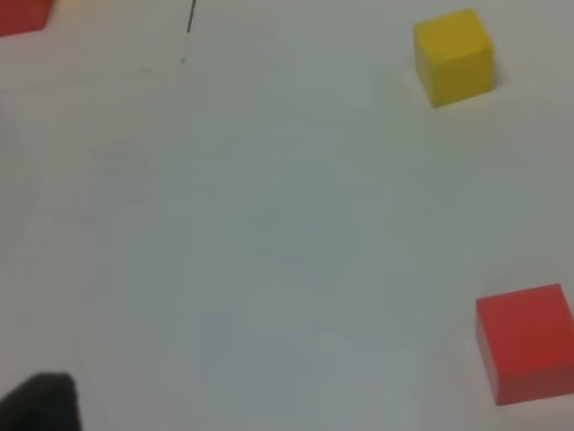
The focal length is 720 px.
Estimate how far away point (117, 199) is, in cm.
43.5
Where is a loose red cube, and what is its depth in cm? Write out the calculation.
Location: (531, 341)
Opposite edges: (521, 290), (543, 398)
Apparent span = √((543 − 521)² + (398 − 290)²) = 110 px
True span ≈ 4.9 cm
Depth = focal length × true span ÷ apparent span = 720 × 4.9 ÷ 110 = 32.1 cm
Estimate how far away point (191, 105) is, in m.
0.47
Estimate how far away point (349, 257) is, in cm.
38.6
